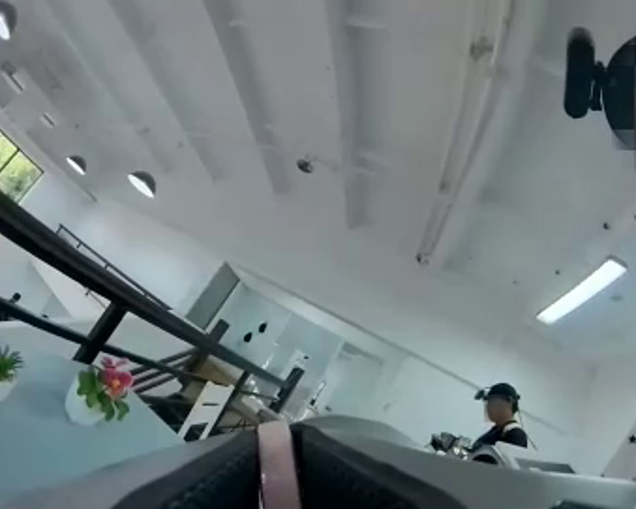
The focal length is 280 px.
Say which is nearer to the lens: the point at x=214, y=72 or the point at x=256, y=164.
The point at x=214, y=72 is in front.
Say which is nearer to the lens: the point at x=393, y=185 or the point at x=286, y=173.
The point at x=393, y=185 is in front.
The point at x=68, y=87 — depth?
Around 4.03 metres.
